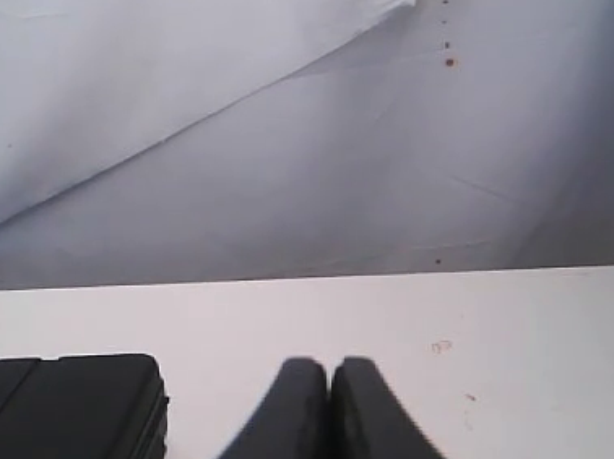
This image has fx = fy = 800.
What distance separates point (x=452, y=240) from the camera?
96.9 cm

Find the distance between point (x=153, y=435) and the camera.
47.7 cm

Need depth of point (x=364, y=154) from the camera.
93.1 cm

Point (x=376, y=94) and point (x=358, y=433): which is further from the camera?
point (x=376, y=94)

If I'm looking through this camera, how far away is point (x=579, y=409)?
51.1 cm

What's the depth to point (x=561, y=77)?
88.9 cm

